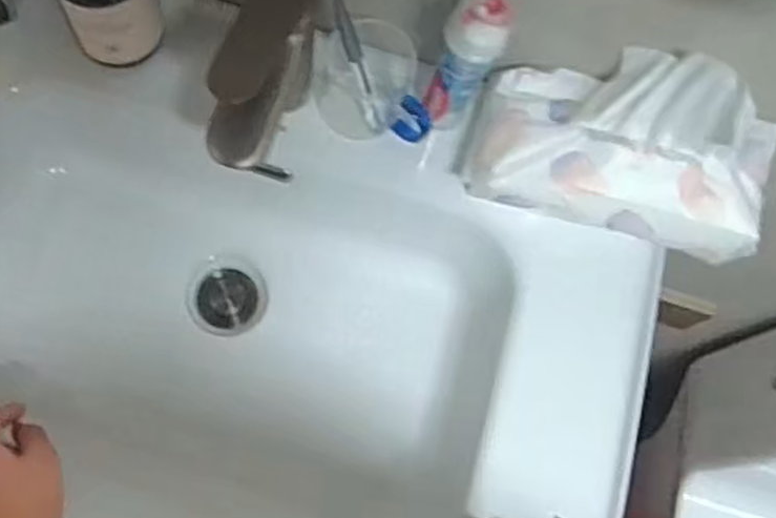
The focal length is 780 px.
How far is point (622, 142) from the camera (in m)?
0.525
